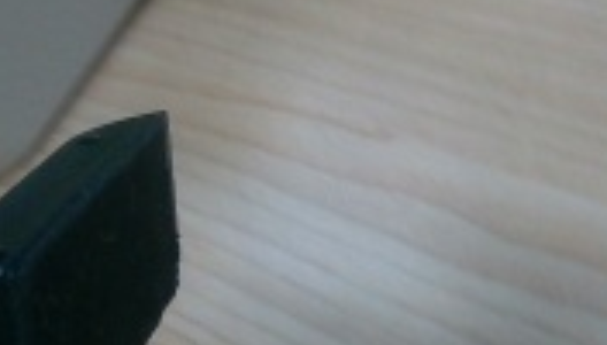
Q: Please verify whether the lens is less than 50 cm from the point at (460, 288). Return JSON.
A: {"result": true}
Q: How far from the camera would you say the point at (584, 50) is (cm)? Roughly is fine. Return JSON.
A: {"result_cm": 22}
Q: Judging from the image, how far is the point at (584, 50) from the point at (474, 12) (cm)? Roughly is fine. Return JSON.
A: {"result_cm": 4}
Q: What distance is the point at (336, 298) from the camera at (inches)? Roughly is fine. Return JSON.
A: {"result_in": 7}
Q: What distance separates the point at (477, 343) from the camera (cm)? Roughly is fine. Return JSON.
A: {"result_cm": 18}
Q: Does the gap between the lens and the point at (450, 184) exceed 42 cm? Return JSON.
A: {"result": false}
